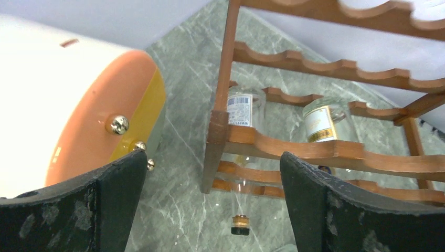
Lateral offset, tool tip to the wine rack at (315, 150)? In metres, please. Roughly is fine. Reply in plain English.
The lateral move that lines the hand up with the wine rack at (315, 150) is 0.09 meters to the right.
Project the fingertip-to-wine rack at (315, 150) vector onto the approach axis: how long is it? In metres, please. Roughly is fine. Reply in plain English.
Along the gripper's pointing direction, the wine rack at (315, 150) lies ahead of the fingertips by 0.03 meters.
